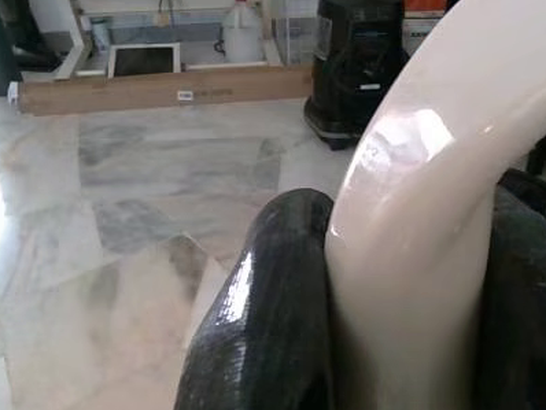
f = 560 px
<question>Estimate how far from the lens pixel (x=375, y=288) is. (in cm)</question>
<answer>6.2 cm</answer>
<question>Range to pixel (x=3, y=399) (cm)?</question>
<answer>96.9 cm</answer>
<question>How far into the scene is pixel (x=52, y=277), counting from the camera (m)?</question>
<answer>1.209 m</answer>
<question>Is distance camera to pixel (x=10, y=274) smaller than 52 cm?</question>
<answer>No</answer>
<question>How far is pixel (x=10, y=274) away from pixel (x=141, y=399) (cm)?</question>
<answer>47.1 cm</answer>
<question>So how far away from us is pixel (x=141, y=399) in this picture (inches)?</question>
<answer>37.2 in</answer>
